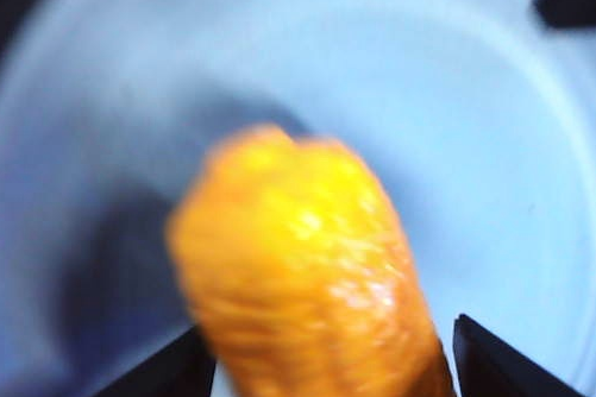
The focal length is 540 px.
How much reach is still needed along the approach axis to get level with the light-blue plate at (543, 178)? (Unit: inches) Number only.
3.3
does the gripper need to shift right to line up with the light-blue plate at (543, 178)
Yes.
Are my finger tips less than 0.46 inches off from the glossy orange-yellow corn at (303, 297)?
No.
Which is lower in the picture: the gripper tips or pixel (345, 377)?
Pixel (345, 377).
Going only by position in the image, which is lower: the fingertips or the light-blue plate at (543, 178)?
The fingertips.
